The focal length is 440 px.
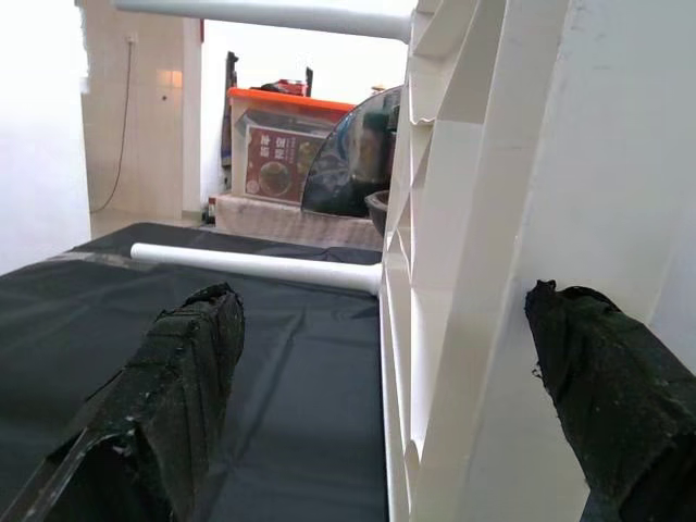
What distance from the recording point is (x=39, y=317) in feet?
1.57

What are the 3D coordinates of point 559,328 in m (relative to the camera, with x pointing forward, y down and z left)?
(0.085, 0.014, -0.041)

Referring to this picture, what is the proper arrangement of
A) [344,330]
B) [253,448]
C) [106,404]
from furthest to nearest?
[344,330], [253,448], [106,404]

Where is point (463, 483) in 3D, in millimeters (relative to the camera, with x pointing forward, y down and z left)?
(116, 60, -31)

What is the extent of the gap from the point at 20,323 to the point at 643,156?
0.56 metres

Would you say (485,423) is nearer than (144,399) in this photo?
No

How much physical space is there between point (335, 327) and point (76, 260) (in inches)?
15.74

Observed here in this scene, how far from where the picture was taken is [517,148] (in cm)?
9.3

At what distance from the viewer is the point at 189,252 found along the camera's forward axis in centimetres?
66.8

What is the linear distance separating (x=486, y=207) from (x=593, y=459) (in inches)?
2.09

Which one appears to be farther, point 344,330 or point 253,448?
point 344,330

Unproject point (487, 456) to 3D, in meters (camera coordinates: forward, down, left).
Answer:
(0.110, 0.050, -0.035)

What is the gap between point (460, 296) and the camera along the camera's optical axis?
0.358 feet

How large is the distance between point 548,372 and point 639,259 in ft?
0.11

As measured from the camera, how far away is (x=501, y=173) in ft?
0.32

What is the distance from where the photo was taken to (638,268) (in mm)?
97

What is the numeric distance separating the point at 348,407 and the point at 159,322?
13.50 inches

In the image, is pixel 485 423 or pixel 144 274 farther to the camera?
pixel 144 274

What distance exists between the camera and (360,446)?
1.161ft

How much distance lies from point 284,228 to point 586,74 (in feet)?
3.82

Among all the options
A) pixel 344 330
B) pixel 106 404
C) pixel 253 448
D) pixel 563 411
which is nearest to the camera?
pixel 106 404

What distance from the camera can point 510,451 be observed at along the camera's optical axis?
0.358ft

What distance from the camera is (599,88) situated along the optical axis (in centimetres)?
8.6
